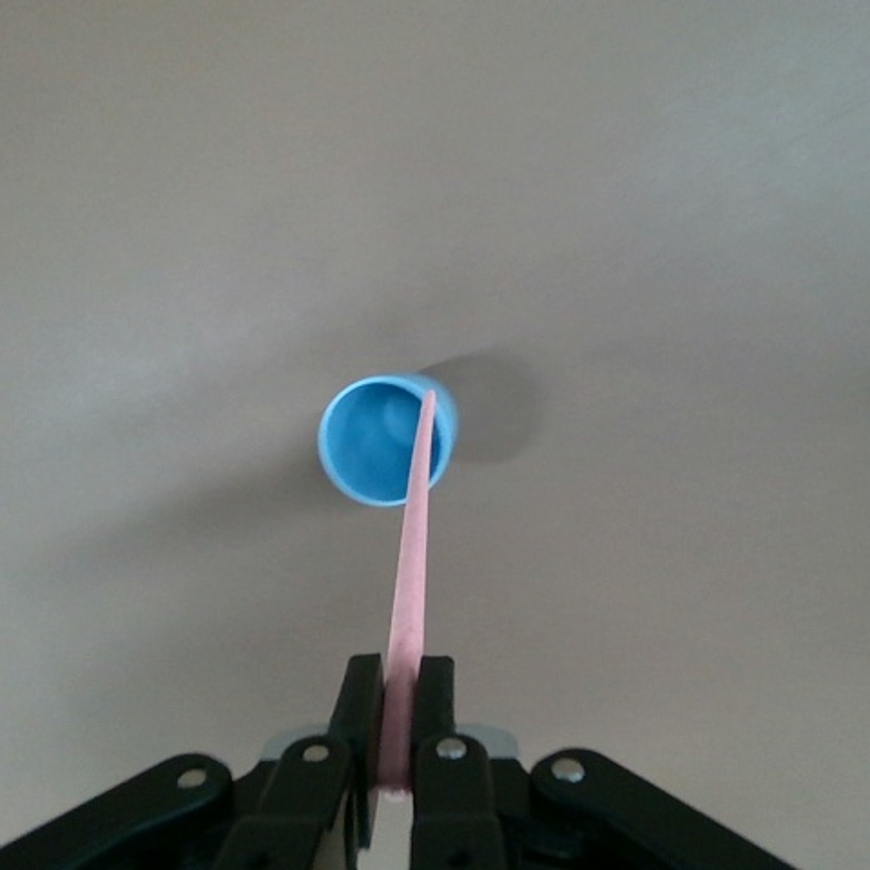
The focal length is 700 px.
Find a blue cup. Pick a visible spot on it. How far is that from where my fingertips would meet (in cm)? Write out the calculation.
Where the fingertips would meet: at (400, 693), depth ≈ 16.4 cm
Blue cup: at (367, 426), depth ≈ 49.9 cm
Ahead = object depth - fingertip depth = 49.9 - 16.4 = 33.5 cm
Right of the fingertips ≈ -4.6 cm
Down from the fingertips ≈ -6.8 cm
Distance = √(ahead² + right² + down²) = √(33.5² + (-4.6)² + (-6.8)²) = 34.5 cm
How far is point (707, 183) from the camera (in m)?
0.459
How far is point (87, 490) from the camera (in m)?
0.578
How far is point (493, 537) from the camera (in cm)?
53.1
